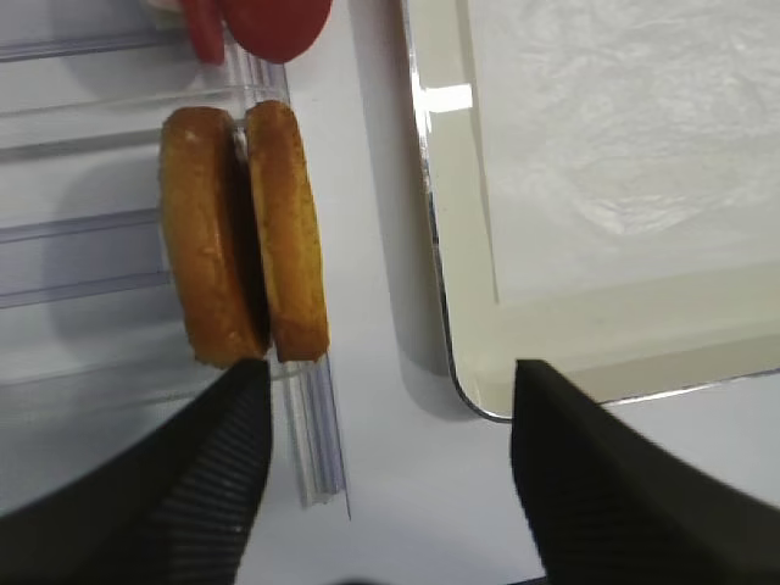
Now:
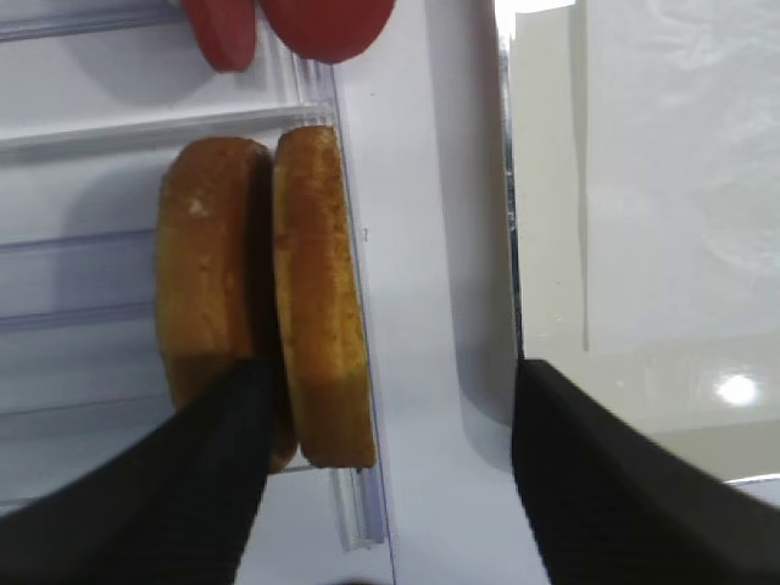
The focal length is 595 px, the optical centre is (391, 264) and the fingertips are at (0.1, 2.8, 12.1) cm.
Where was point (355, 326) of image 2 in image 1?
[311, 210]
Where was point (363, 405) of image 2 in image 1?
[318, 281]
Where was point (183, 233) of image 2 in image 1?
[182, 151]
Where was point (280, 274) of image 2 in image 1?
[255, 177]
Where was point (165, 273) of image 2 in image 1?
[169, 179]
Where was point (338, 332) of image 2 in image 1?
[298, 212]
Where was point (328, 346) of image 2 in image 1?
[292, 223]
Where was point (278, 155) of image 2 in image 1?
[247, 116]
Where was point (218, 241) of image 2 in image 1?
[208, 158]
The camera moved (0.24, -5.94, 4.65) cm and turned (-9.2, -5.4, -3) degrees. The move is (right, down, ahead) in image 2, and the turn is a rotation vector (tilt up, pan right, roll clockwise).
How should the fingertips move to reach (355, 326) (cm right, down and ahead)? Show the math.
In image 1: (311, 210)
Lens distortion: small
Corrected for the turn = (311, 210) rotated by (9.2, 5.4, 3) degrees = (372, 109)
Parallax in y = 109 − 326 = -217 px
Pixels from centre = 109 − 264 = -155 px
Depth = (focal length × move down − pixels from centre × move ahead) / parallax = (595 × (-5.94) − (-155) × 4.65) / (-217) = (-3534.3 − (-720.75)) / (-217) = -2813.55 / (-217) = 13.0 cm
Right of the camera = (x − centre x) × depth / focal length = (355 − 391) × 13.0 / 595 = -0.8 cm
Down from the camera = (y − centre y) × depth / focal length = (326 − 264) × 13.0 / 595 = 1.4 cm
Offset = (right, down, depth) − fingertips = (-0.8, 1.4, 13.0) − (0.1, 2.8, 12.1) = (-0.9, -1.4, 0.9) cm
Between the fingers? maybe
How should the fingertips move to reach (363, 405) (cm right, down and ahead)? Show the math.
In image 1: (318, 281)
Lens distortion: small
Corrected for the turn = (318, 281) rotated by (9.2, 5.4, 3) degrees = (376, 183)
Parallax in y = 183 − 405 = -222 px
Pixels from centre = 183 − 264 = -81 px
Depth = (focal length × move down − pixels from centre × move ahead) / parallax = (595 × (-5.94) − (-81) × 4.65) / (-222) = (-3534.3 − (-376.65)) / (-222) = -3157.65 / (-222) = 14.2 cm
Right of the camera = (x − centre x) × depth / focal length = (363 − 391) × 14.2 / 595 = -0.7 cm
Down from the camera = (y − centre y) × depth / focal length = (405 − 264) × 14.2 / 595 = 3.4 cm
Offset = (right, down, depth) − fingertips = (-0.7, 3.4, 14.2) − (0.1, 2.8, 12.1) = (-0.8, 0.6, 2.1) cm
Between the fingers? no
